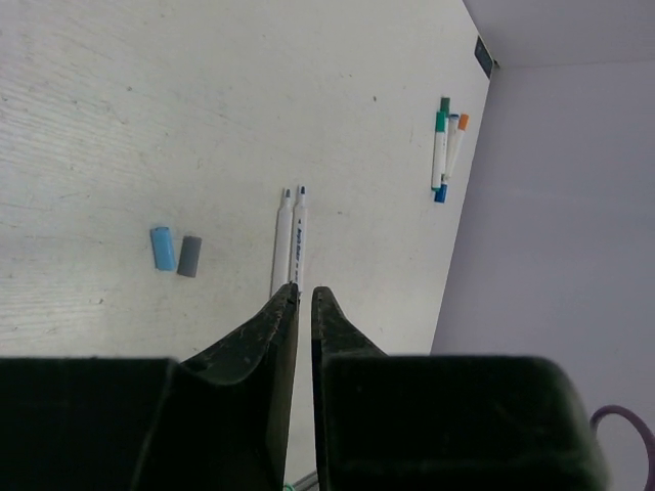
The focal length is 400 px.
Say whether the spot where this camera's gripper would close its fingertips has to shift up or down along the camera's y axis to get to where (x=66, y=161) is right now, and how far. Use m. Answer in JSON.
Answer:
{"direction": "up", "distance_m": 0.068}

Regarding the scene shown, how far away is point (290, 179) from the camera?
383 mm

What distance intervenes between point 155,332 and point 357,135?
0.979ft

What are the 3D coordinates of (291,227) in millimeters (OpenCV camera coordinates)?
(-28, -21, 387)

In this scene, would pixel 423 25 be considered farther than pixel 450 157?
No

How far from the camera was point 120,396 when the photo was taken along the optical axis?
0.04 meters

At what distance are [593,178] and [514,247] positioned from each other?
6.96 inches

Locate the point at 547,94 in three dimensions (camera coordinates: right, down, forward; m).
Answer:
(0.433, -0.295, 0.757)

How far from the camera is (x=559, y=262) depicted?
0.73 m

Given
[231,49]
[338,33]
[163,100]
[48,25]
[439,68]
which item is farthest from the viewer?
[439,68]

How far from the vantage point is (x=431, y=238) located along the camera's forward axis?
2.269ft

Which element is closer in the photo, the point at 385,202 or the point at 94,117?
the point at 94,117

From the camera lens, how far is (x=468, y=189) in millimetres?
832

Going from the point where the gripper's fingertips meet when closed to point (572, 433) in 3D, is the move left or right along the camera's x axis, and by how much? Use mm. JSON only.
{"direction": "right", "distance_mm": 25}

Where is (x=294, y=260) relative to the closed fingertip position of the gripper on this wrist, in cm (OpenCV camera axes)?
(-2.0, -0.6, 25.3)

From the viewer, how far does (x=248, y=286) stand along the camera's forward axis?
36.8 centimetres

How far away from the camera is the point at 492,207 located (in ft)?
2.63

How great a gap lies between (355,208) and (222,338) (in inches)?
15.84

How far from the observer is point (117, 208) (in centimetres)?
26.0

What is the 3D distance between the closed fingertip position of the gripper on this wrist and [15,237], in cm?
17.8

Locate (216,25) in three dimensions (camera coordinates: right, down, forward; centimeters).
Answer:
(-7.5, -16.2, 28.8)

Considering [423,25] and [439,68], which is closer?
[423,25]

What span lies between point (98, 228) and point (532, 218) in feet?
2.44

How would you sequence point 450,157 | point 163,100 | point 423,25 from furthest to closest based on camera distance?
1. point 450,157
2. point 423,25
3. point 163,100

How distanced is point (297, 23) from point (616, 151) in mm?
633

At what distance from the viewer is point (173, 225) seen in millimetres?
295

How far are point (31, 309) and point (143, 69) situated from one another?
162 millimetres
